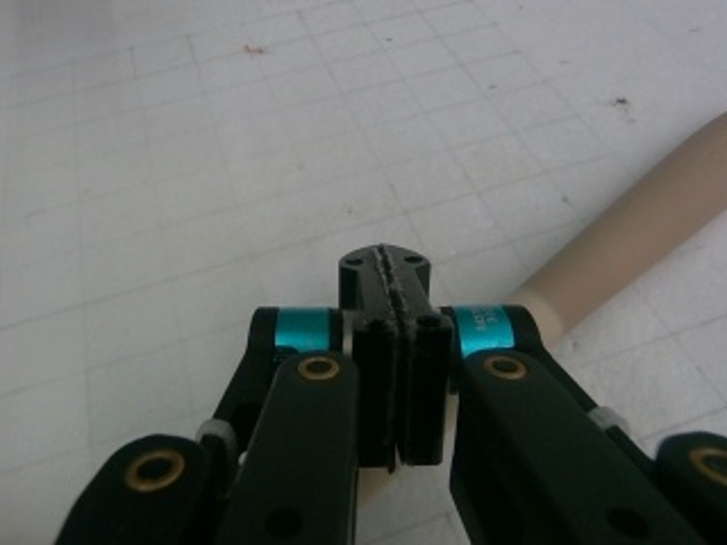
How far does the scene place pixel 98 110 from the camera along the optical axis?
176mm

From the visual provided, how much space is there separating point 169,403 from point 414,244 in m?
0.078

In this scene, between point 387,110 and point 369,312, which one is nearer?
point 369,312

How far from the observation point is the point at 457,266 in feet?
0.453

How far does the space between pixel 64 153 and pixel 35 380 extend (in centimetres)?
8.4

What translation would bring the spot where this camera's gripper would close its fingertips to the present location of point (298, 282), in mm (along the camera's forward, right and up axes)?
(22, -19, 4)

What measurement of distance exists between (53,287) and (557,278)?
0.136 metres

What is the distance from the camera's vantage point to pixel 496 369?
0.066 m

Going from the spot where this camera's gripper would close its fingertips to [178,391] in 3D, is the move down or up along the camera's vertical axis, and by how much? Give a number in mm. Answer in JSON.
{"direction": "down", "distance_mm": 23}

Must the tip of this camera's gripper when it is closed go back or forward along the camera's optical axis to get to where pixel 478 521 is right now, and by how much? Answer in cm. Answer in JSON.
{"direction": "back", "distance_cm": 4.3}

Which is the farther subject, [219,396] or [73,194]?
[73,194]

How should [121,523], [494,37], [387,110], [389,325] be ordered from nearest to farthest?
[121,523] → [389,325] → [387,110] → [494,37]

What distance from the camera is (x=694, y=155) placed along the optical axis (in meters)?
0.142

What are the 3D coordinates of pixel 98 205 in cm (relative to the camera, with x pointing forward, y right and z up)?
(15.1, -8.4, 2.1)

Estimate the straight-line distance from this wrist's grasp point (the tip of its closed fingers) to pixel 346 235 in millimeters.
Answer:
37

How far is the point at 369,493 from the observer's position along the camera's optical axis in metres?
0.106

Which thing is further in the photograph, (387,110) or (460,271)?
(387,110)

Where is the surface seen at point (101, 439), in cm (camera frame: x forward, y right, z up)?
(11.2, -6.2, -3.9)

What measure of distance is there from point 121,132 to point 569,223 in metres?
0.151

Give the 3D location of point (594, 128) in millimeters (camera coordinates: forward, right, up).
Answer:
(169, 76, 48)

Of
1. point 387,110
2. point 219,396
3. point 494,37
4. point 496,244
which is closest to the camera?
point 219,396

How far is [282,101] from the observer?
0.177 meters

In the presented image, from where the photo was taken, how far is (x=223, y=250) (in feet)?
0.462

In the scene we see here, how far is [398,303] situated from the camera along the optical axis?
0.078m

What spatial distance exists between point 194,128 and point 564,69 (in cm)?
13.6

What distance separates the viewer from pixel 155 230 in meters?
0.145
